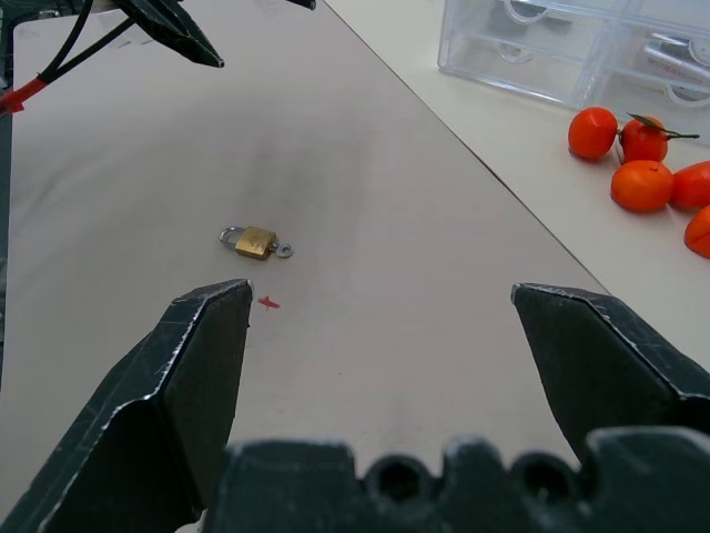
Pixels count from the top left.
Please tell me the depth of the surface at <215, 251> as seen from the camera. approximately 317 millimetres
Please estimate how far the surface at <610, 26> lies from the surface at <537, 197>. approximately 160 millimetres
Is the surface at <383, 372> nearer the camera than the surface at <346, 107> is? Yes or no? yes
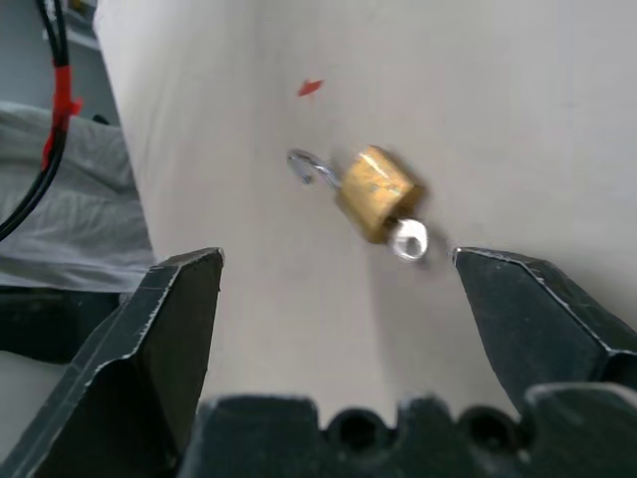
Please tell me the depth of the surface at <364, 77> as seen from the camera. approximately 139 millimetres
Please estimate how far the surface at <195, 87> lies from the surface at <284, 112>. approximately 99 millimetres
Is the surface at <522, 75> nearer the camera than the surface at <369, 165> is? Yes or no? yes
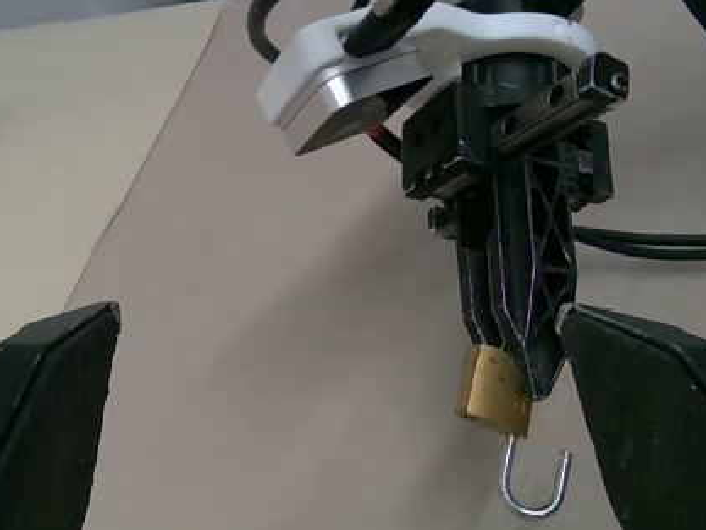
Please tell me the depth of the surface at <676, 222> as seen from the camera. approximately 341 millimetres
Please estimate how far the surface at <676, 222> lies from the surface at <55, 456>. approximately 333 millimetres
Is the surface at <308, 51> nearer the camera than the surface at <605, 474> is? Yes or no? no
